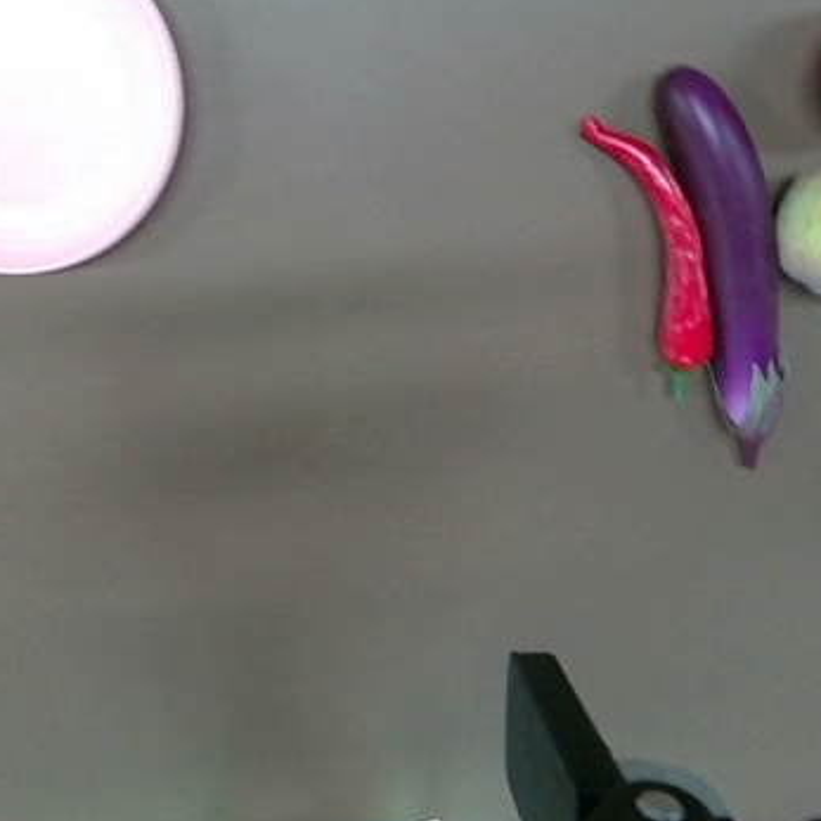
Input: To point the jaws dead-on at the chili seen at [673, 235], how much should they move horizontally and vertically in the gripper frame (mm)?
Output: To center the chili seen at [673, 235] on the tool axis, the gripper moves 226 millimeters right and 82 millimeters up.
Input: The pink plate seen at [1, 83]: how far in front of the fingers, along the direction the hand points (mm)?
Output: 371 millimeters ahead.
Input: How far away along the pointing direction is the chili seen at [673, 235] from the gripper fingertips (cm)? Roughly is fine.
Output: Around 37 centimeters forward.
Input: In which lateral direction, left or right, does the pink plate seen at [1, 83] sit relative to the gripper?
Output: Left, that's it.
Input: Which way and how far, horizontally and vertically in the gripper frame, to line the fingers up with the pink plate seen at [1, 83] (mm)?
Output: Move the gripper 159 millimeters left and 167 millimeters up.
